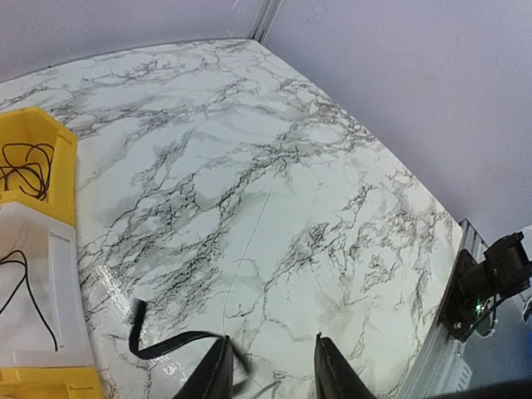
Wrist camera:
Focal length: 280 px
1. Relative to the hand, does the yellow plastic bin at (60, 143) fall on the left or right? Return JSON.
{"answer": "left"}
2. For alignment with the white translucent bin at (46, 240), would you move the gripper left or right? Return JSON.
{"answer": "left"}
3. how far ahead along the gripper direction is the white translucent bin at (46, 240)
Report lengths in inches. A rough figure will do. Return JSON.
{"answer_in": 3}
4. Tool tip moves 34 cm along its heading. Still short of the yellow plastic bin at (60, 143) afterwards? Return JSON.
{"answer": false}
